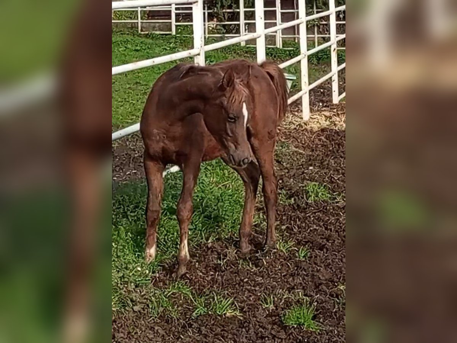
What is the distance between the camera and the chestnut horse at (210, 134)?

3.98 m

